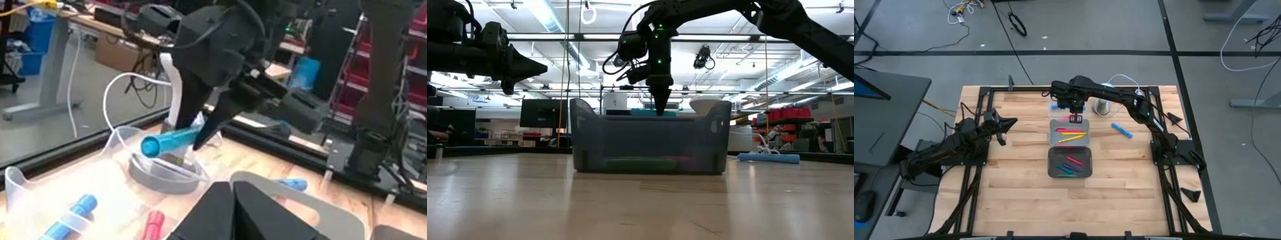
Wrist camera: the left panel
The actual distance between pixel x=262, y=1 and the blue marker near x=64, y=223 is close to 22.2 centimeters.
The actual distance between pixel x=293, y=100 and pixel x=226, y=20 is close to 8.6 centimeters.
The actual distance between pixel x=106, y=73 and pixel x=19, y=229 is close to 412.3 centimeters.
The actual distance between pixel x=331, y=227 and pixel x=152, y=161 is close to 24.4 centimeters.
Seen from the camera, pixel x=226, y=20 lies at a depth of 29.8 centimeters.
In the depth comparison of pixel x=152, y=161 and pixel x=293, y=100, the closer one is pixel x=293, y=100.
As far as I can tell, the blue marker near x=64, y=223 is 30.2 centimeters from the camera.
Pixel x=19, y=229 appears at a camera distance of 31.8 centimeters.
